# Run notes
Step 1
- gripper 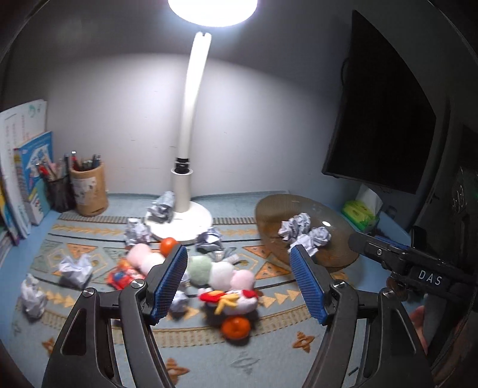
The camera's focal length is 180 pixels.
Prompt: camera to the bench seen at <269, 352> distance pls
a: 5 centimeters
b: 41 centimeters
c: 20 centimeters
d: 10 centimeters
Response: c

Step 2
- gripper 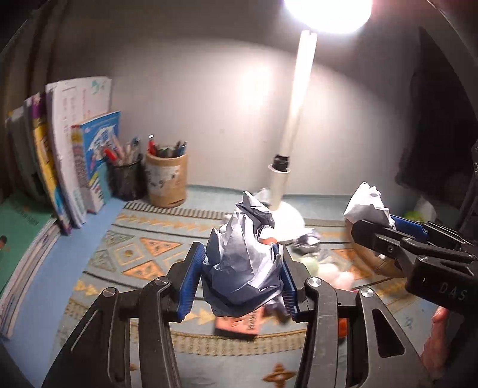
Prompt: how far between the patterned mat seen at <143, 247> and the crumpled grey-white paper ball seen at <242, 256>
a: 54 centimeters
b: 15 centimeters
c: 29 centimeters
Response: c

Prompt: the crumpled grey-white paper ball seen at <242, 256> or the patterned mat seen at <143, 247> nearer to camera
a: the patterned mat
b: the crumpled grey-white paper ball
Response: b

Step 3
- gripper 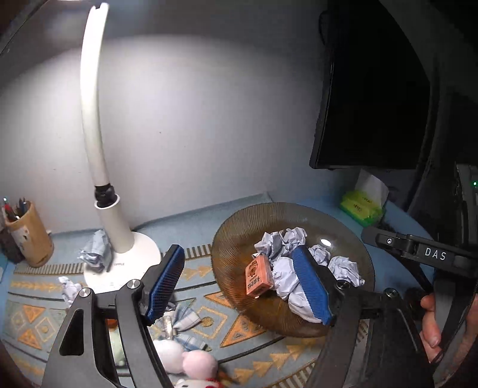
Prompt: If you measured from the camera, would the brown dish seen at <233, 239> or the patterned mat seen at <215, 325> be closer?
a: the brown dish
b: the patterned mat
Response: b

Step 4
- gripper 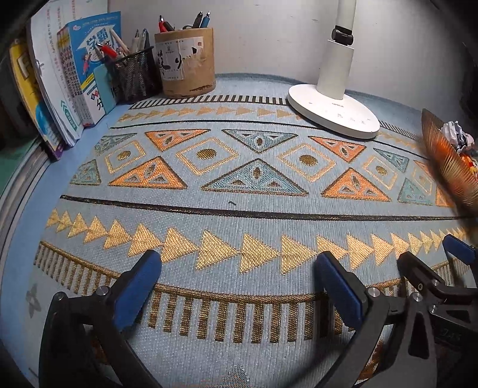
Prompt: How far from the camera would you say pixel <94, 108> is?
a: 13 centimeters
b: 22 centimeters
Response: b

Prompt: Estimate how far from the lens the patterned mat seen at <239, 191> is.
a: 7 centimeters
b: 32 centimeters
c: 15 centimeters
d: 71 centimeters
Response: c

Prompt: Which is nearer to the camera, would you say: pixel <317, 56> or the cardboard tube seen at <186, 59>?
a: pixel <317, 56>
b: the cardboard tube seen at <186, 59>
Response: b

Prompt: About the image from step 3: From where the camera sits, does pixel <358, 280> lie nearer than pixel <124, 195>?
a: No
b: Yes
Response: b

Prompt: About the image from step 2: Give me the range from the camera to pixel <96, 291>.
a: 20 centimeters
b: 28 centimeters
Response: a

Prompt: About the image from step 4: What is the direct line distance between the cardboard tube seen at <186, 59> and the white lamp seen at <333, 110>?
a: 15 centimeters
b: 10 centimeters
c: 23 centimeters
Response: c

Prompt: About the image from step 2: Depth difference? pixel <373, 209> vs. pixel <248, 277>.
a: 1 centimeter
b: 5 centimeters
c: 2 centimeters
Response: c

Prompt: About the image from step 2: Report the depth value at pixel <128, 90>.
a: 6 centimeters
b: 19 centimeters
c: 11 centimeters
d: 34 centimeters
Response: d

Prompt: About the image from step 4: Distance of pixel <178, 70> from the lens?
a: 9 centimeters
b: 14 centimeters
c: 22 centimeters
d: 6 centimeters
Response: c

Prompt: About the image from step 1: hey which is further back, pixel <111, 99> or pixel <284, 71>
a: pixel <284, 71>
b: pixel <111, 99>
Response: a

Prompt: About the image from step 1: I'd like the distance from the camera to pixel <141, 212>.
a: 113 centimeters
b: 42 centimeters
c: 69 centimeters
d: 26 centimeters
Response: b

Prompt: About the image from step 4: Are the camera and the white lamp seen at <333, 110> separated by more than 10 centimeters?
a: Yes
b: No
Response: a

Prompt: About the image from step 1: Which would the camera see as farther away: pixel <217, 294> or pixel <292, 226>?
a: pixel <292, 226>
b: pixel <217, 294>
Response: a

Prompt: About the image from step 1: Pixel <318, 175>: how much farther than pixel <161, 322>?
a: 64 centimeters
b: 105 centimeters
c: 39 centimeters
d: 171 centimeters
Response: c

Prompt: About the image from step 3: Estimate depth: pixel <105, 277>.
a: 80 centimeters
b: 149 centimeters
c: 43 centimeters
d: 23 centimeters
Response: d

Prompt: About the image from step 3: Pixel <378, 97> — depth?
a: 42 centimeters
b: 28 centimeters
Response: b

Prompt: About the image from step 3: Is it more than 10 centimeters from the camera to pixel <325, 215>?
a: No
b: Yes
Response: b

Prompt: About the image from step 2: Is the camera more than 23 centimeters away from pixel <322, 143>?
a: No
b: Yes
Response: b

